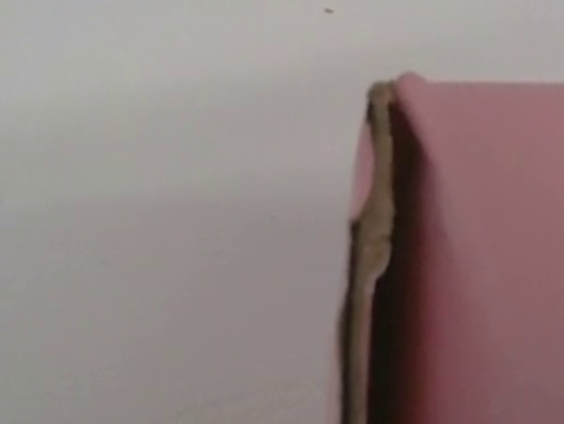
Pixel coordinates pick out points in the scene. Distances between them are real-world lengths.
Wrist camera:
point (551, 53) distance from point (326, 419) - 136 mm
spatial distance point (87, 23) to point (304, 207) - 88 mm
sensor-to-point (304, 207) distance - 174 mm
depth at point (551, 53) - 216 mm
